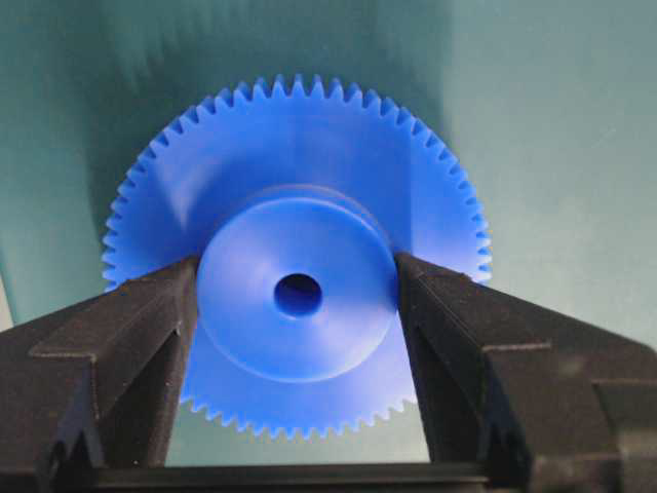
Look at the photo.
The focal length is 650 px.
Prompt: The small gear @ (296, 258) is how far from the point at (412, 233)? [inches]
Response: 1.2 in or so.

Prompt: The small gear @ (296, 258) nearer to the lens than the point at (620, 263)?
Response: yep

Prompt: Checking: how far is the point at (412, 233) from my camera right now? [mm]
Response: Roughly 164 mm from the viewpoint.

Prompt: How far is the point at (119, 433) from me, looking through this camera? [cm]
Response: 11.9 cm.

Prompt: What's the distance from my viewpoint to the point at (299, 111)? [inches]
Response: 6.0 in.

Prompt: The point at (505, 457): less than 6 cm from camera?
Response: nope

